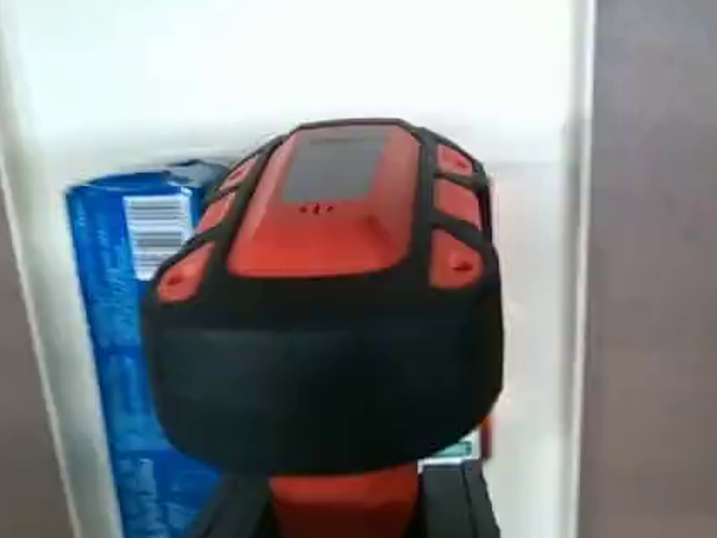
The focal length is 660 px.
In this picture, how far from the camera is the point at (290, 117) (cm)? Round it. 30 centimetres.
Can you measure the point at (596, 197) to the point at (594, 19) (cm)? Round it. 8 centimetres.
how far away is the point at (655, 236) from the camera in this shot
In cm, please. Round it. 29 centimetres.
Range to the point at (596, 197) (cm)? Round it. 29 centimetres.
Depth to the point at (579, 386), please. In cm, please. Round it. 31 centimetres.
i need the depth for the point at (569, 71)
In cm, please. Round it. 28 centimetres.
